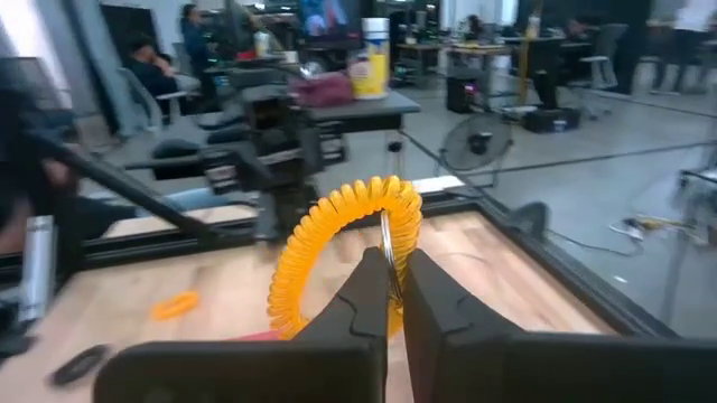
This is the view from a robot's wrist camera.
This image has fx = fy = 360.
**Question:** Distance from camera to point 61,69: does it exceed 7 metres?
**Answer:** No.

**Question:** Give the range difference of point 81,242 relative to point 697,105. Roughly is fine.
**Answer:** -3.8 metres.

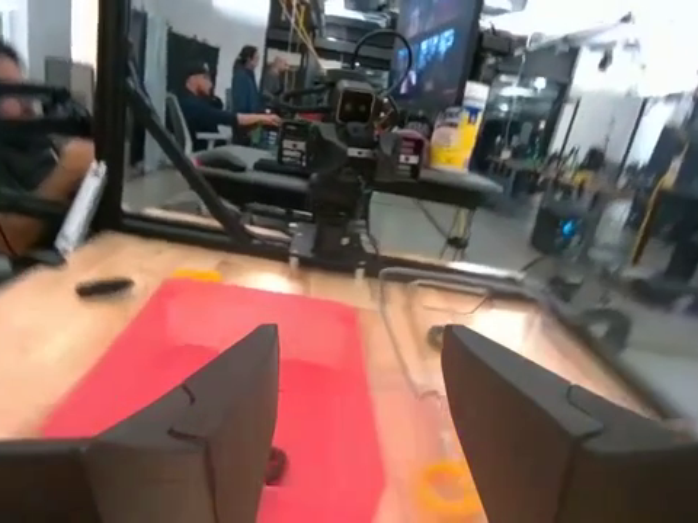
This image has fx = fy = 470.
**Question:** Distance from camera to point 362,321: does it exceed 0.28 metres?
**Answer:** Yes.

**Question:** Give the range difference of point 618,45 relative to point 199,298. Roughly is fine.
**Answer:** 4.0 metres.

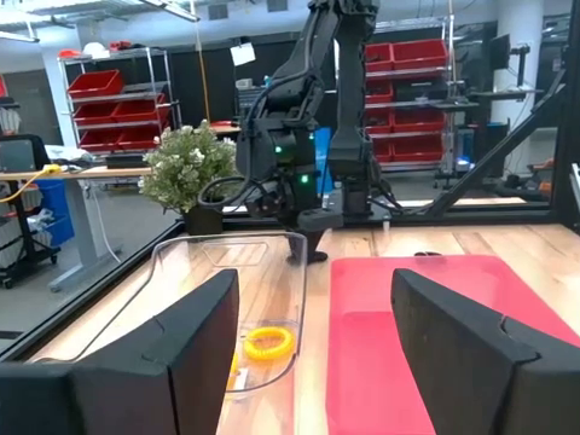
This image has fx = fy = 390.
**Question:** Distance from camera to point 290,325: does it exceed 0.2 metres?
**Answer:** Yes.

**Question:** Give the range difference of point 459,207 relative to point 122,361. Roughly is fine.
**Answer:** 0.7 metres.

